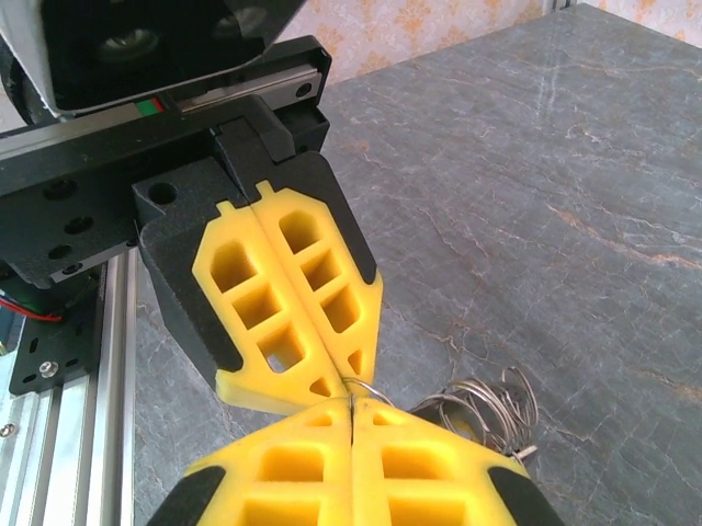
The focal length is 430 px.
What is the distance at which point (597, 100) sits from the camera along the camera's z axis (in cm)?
48.8

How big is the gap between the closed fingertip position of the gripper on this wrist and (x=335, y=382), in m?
0.018

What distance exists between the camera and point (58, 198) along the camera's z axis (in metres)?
0.094

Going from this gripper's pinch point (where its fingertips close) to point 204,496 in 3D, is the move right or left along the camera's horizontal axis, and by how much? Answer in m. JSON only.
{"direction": "left", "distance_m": 0.020}

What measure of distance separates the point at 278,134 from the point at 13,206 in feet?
0.198

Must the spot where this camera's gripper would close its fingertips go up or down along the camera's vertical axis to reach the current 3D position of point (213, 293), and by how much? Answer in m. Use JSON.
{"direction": "up", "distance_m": 0.027}

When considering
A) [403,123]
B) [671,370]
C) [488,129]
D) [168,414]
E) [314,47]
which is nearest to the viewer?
[314,47]

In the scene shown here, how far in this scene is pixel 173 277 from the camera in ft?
0.311

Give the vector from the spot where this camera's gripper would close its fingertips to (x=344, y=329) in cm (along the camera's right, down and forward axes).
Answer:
(-0.3, -1.5, 3.0)

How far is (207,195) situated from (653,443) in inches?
11.31

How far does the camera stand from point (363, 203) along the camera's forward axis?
17.20 inches

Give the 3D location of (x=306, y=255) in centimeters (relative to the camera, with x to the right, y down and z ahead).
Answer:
(-1.3, -0.1, 11.1)

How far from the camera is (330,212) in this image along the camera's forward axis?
117 millimetres

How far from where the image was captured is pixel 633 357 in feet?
0.941

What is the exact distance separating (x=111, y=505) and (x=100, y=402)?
8.3cm

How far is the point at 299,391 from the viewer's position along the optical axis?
0.105 m

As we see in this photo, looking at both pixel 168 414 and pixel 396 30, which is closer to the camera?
pixel 168 414

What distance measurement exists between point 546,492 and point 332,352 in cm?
20.8

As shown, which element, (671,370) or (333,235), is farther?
(671,370)

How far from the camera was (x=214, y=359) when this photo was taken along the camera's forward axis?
96mm

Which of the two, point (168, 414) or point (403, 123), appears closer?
point (168, 414)

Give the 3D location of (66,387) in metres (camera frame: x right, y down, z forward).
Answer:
(-0.238, 0.106, 0.350)

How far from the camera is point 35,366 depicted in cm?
35.7

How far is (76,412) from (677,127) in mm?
614

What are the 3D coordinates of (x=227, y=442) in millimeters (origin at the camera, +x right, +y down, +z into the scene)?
(-89, 127, 296)

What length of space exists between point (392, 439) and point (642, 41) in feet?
2.262

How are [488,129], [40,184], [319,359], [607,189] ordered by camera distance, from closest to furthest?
[40,184] < [319,359] < [607,189] < [488,129]
